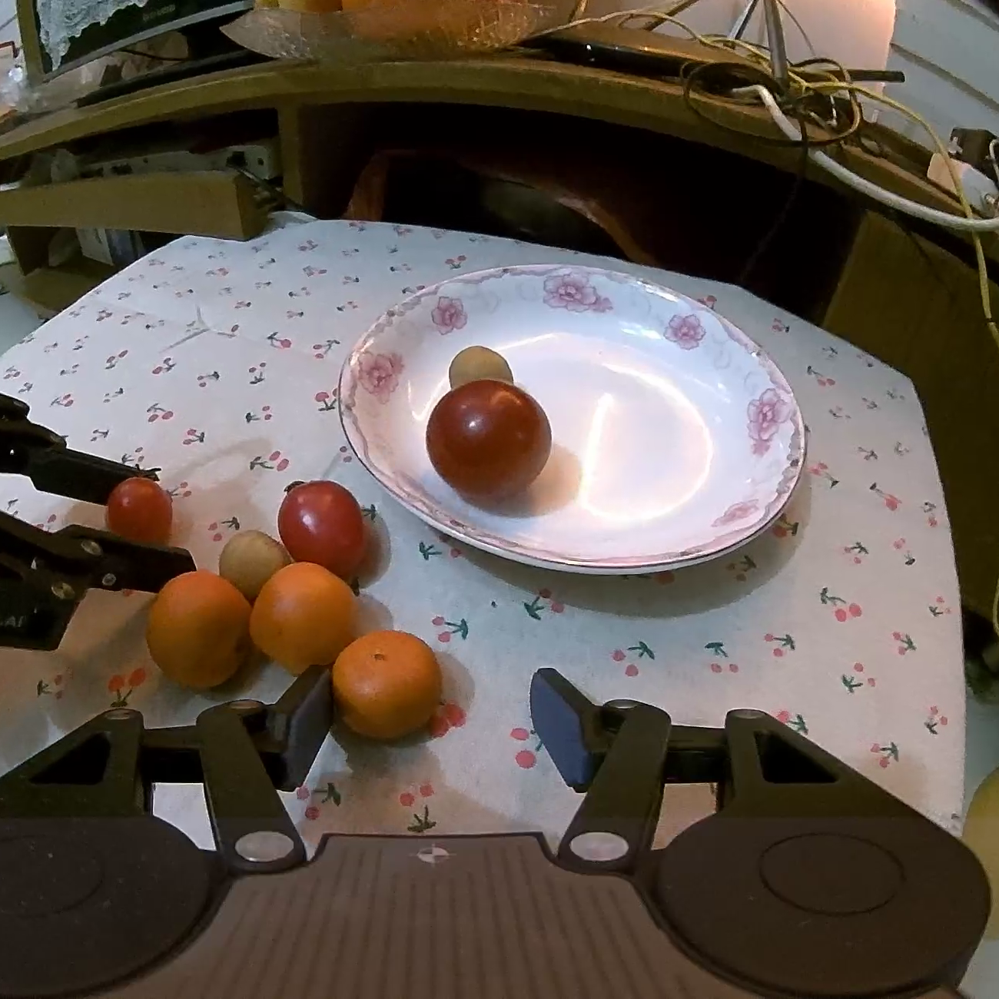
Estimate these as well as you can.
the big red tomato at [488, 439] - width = 4.2 centimetres
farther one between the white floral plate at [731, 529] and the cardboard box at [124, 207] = The cardboard box
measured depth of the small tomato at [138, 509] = 19.2 centimetres
